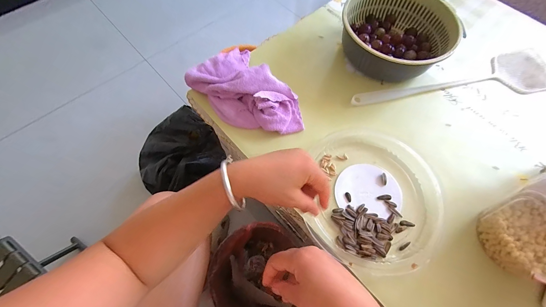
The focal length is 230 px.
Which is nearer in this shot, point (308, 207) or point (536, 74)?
point (308, 207)

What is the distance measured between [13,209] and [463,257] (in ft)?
5.403

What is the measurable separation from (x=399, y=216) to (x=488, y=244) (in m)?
0.124

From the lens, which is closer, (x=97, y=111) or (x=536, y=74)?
(x=536, y=74)

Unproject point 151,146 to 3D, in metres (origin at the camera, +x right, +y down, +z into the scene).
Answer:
(-0.422, -0.023, 0.811)

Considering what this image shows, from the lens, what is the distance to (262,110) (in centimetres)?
42.0

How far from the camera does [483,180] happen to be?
1.337 ft

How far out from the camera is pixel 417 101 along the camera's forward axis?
0.474 m

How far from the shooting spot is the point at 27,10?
1185mm

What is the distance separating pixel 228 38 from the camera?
149.5 cm

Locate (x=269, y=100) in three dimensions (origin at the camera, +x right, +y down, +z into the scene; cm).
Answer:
(-0.7, -9.5, 41.8)

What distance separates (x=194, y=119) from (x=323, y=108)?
0.425 metres

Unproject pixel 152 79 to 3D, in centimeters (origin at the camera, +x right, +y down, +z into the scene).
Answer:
(-63.8, -39.0, 123.5)

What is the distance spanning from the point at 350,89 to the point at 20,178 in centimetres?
142.2

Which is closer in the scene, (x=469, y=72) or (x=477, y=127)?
(x=477, y=127)

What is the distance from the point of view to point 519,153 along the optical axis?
1.408 feet

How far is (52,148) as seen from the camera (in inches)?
42.63

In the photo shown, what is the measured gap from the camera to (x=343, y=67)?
1.683 feet

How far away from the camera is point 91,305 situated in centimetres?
23.3

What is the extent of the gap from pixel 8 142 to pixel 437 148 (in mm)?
1444

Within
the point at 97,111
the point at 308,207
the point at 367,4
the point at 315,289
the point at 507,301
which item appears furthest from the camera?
the point at 97,111

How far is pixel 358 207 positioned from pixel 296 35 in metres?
0.406

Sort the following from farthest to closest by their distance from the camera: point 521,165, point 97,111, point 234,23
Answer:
point 234,23 → point 97,111 → point 521,165
